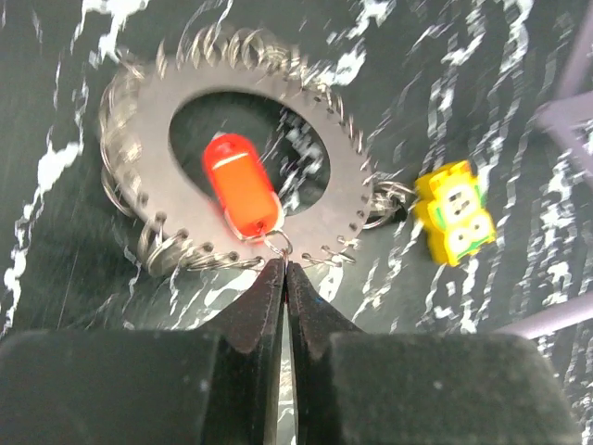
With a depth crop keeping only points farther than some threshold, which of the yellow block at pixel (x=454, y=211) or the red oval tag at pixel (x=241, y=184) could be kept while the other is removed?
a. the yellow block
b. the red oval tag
a
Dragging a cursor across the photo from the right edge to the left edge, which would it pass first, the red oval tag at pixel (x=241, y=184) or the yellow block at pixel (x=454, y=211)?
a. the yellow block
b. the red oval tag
a
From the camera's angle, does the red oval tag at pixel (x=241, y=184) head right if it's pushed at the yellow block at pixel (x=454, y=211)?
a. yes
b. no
a
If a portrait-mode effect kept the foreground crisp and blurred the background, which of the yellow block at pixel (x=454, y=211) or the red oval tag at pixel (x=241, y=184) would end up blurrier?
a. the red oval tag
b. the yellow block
b
